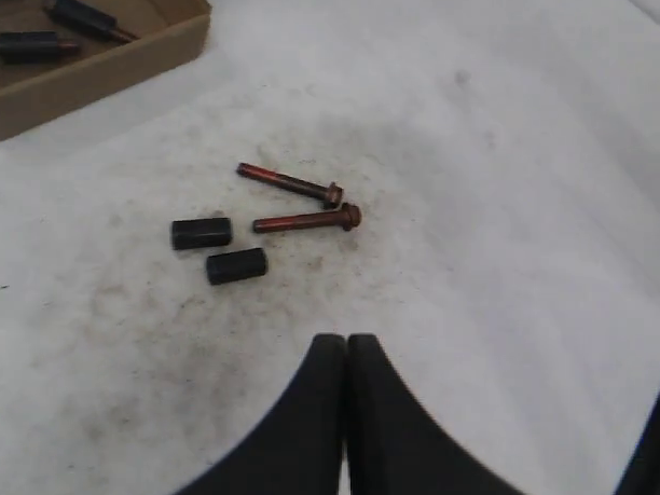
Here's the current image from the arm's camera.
**Question:** Tell me the distance from the camera to point (x=29, y=184). Round it.
**Answer:** 31 centimeters

**Question:** Could you estimate how far the bolts at (x=302, y=221) is from the camera? Round it.
**Answer:** 35 centimeters

**Question:** which is deeper point (x=167, y=445) or point (x=541, y=261)
**Answer:** Point (x=541, y=261)

**Question:** what is distance of point (x=567, y=79) to the camera
Round it.
**Answer:** 53 centimeters

